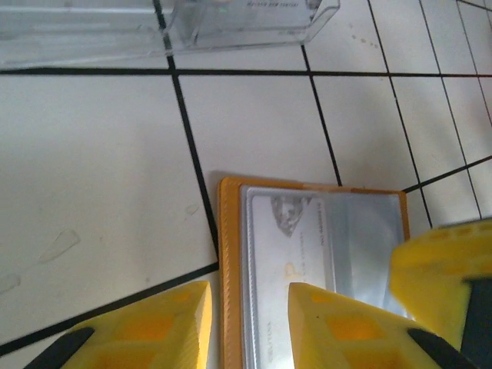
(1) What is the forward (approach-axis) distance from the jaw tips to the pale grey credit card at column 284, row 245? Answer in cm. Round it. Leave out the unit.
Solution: 6
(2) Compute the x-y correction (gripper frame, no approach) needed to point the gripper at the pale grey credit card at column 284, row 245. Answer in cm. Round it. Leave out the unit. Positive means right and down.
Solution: +2, +3
